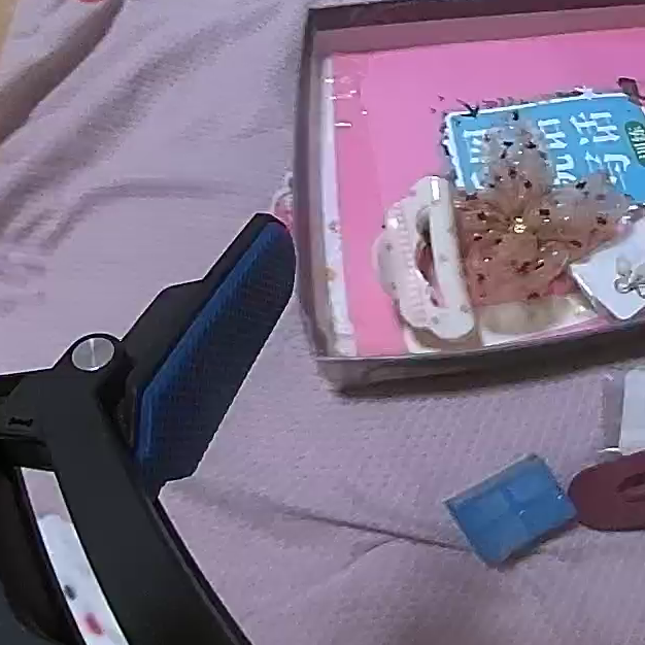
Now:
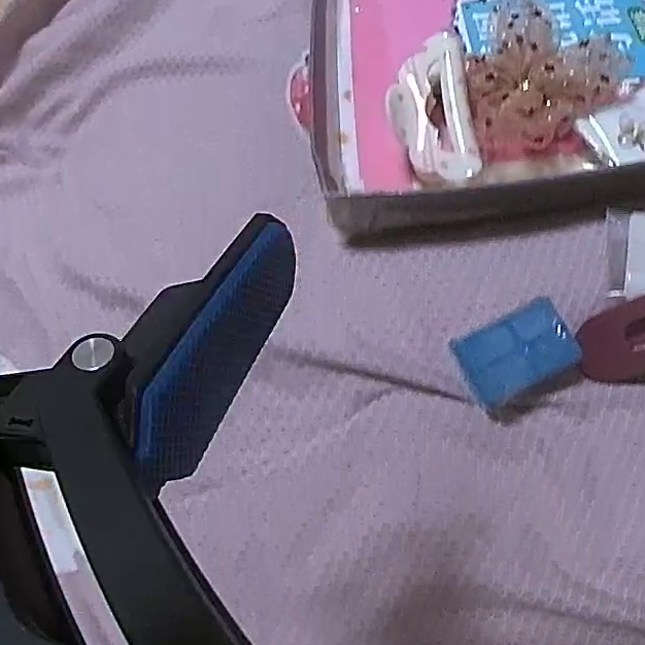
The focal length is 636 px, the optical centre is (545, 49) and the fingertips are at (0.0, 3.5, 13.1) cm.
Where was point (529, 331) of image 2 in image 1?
[524, 494]
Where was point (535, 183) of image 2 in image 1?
[528, 344]
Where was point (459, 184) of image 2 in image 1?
[451, 344]
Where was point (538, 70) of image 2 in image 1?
[532, 213]
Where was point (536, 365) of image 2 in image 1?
[532, 525]
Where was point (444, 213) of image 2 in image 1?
[436, 368]
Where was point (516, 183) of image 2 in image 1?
[509, 345]
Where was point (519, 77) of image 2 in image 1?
[512, 215]
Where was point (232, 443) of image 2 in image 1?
[236, 584]
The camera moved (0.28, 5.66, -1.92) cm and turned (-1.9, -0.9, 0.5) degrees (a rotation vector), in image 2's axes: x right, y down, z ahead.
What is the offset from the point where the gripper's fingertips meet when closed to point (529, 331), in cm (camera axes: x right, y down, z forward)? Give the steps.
In image 1: (524, 494)
Lens distortion: too large to triangulate
Depth: about 22.6 cm
Right of the camera: about -0.6 cm
Down from the camera: about 10.8 cm
Offset = (right, down, depth) - fingertips = (-0.6, 10.8, 22.6) - (0.0, 3.5, 13.1) = (-0.6, 7.3, 9.5) cm
Between the fingers? no
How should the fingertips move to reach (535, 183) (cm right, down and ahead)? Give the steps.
In image 1: (528, 344)
Lens distortion: too large to triangulate
Depth: about 26.4 cm
Right of the camera: about -0.5 cm
Down from the camera: about 5.7 cm
Offset = (right, down, depth) - fingertips = (-0.5, 5.7, 26.4) - (0.0, 3.5, 13.1) = (-0.5, 2.2, 13.3) cm
Between the fingers? no
